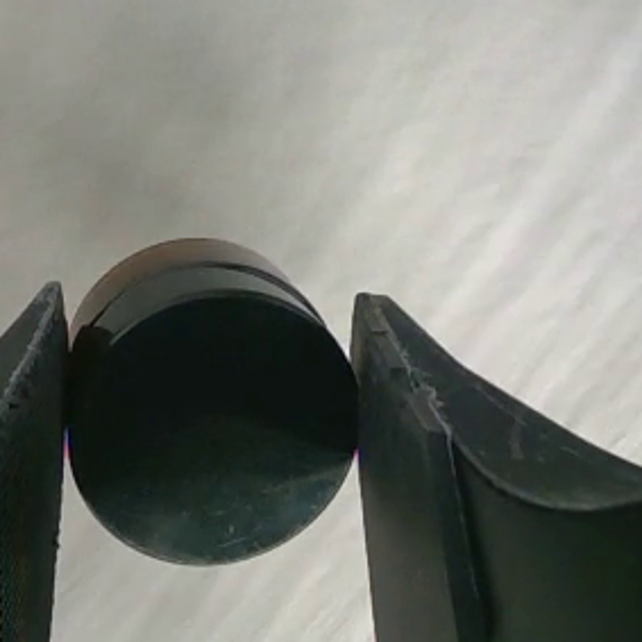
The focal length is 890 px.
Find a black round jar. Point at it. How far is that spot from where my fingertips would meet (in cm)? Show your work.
Where the fingertips would meet: pixel (226, 307), depth ≈ 14.9 cm
Black round jar: pixel (212, 409), depth ≈ 12.6 cm
Ahead = object depth − fingertip depth = 12.6 − 14.9 = -2.3 cm
Right of the fingertips ≈ -0.2 cm
Down from the fingertips ≈ 1.2 cm
Total distance = √(ahead² + right² + down²) = √((-2.3)² + (-0.2)² + 1.2²) = 2.6 cm
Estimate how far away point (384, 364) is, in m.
0.116
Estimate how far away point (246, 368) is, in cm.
12.6
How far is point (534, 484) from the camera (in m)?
0.071
